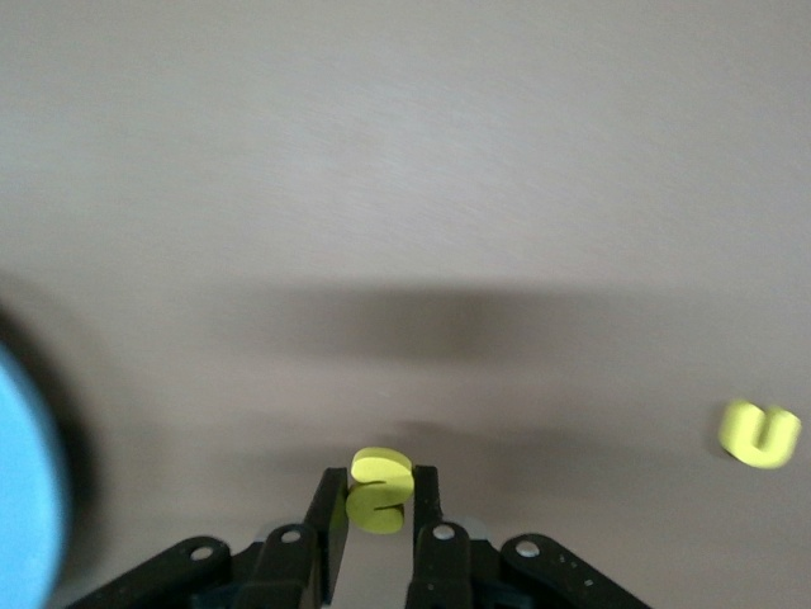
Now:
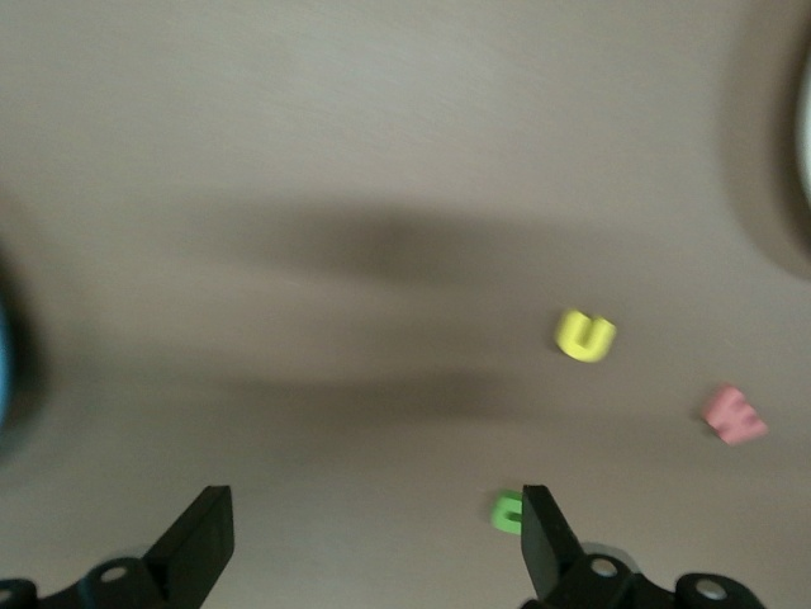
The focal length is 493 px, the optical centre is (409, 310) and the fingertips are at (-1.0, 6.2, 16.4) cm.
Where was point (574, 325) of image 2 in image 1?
[745, 422]
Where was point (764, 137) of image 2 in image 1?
out of view
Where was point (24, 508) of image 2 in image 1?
out of view
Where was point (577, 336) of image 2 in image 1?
[750, 436]
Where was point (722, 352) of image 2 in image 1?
out of view
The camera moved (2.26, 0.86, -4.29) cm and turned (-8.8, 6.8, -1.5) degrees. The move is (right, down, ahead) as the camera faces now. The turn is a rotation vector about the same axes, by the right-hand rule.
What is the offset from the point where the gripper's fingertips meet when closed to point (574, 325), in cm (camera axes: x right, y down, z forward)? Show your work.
In image 1: (745, 422)
Lens distortion: small
Corrected for the turn = (745, 422) rotated by (8.8, -6.8, 1.5) degrees = (657, 347)
Shift in x = 657 - 574 = 83 px
Pixels from centre = 657 - 409 = 248 px
Depth = (focal length * move right - pixels from centre * move ahead) / shift = (493 * 2.26 - 248 * (-4.29)) / 83 = (1114.18 - (-1063.92)) / 83 = 2178.1 / 83 = 26.2 cm
Right of the camera = (x - centre x) * depth / focal length = (574 - 409) * 26.2 / 493 = 8.8 cm
Down from the camera = (y - centre y) * depth / focal length = (325 - 310) * 26.2 / 493 = 0.8 cm
Offset = (right, down, depth) - fingertips = (8.8, 0.8, 26.2) - (-1.0, 6.2, 16.4) = (9.8, -5.4, 9.8) cm
Would the fingertips close on that exact spot? no
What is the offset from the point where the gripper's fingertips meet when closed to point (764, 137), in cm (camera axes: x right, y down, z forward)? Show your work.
In image 1: out of view, so can't triangulate
Estimated depth: about 23.5 cm
Right of the camera: about 17.2 cm
Down from the camera: about -8.3 cm
Offset = (right, down, depth) - fingertips = (17.2, -8.3, 23.5) - (-1.0, 6.2, 16.4) = (18.2, -14.5, 7.1) cm
Would the fingertips close on that exact spot? no
